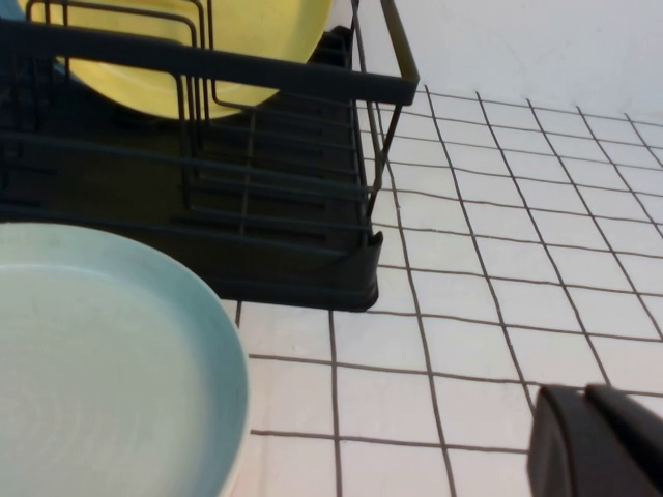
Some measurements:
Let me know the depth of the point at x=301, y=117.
17.6 inches
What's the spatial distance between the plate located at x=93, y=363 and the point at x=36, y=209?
3.9 inches
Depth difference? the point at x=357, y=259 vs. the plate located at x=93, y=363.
1.9 inches
